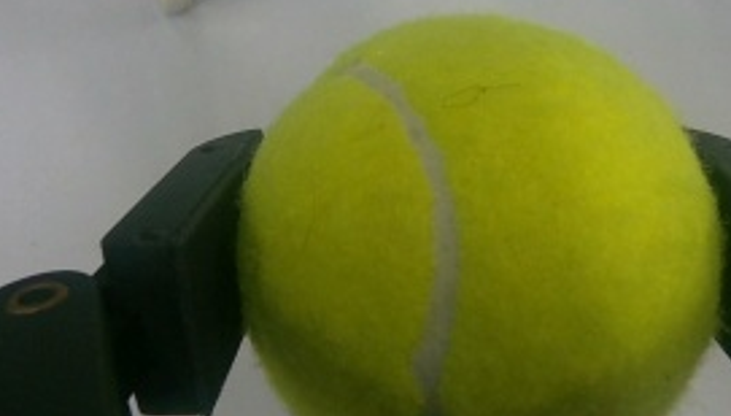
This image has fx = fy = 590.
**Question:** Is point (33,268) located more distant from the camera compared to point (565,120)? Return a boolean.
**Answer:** true

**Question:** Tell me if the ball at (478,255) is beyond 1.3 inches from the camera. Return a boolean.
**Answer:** true

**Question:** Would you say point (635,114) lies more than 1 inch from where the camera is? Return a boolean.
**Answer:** true

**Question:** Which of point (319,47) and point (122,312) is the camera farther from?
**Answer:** point (319,47)

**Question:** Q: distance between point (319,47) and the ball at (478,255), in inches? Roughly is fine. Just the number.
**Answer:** 7

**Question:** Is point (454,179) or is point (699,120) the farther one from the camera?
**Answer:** point (699,120)

